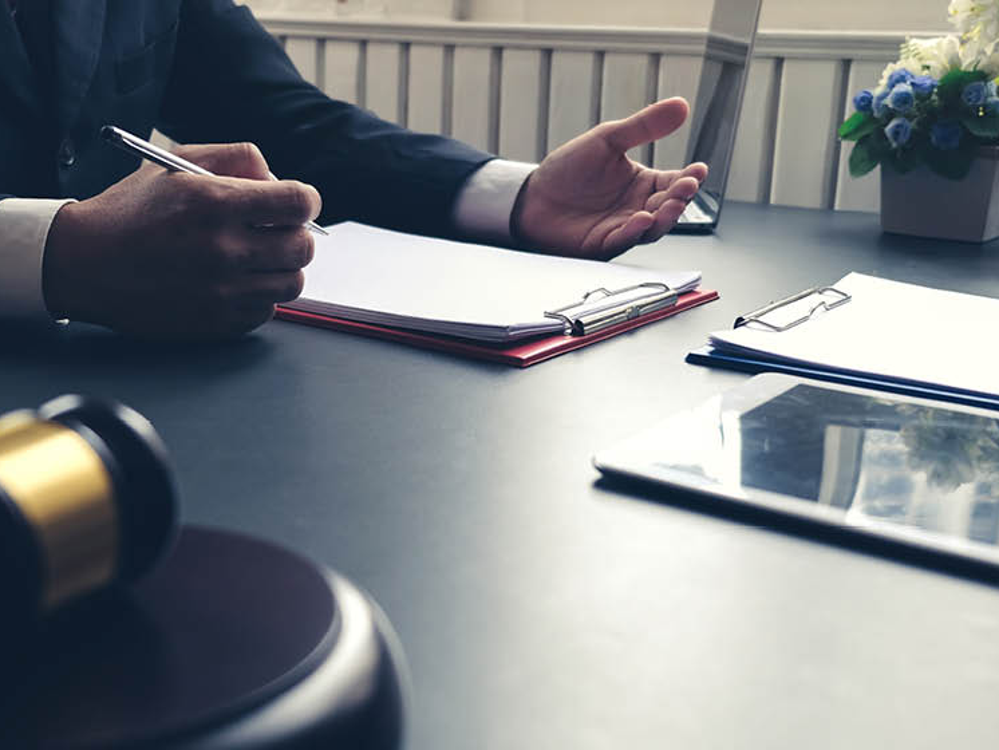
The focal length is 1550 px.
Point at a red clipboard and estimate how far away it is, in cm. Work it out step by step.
Pixel: (498, 352)
Edge pixels: (277, 318), (717, 296)
Span in pixels = sqrt((717 - 277)^2 + (318 - 296)^2) = 441 px
Physical span: about 25.8 cm
Distance = focal length * physical span / span in pixels = 1550 * 25.8 / 441 = 90.7 cm
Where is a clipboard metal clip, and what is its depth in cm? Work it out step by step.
Pixel: (612, 315)
Edge pixels: (545, 316), (675, 291)
Span in pixels = sqrt((675 - 545)^2 + (316 - 291)^2) = 132 px
Physical span: about 8.3 cm
Distance = focal length * physical span / span in pixels = 1550 * 8.3 / 132 = 97.5 cm
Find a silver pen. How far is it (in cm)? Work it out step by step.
Pixel: (166, 158)
Edge pixels: (102, 130), (330, 232)
Span in pixels = sqrt((330 - 102)^2 + (232 - 130)^2) = 250 px
Physical span: about 15.1 cm
Distance = focal length * physical span / span in pixels = 1550 * 15.1 / 250 = 93.6 cm
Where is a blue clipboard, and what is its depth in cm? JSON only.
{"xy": [877, 381], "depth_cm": 83.5}
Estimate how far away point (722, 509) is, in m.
0.67
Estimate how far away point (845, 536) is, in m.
0.65
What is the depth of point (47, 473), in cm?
46.7
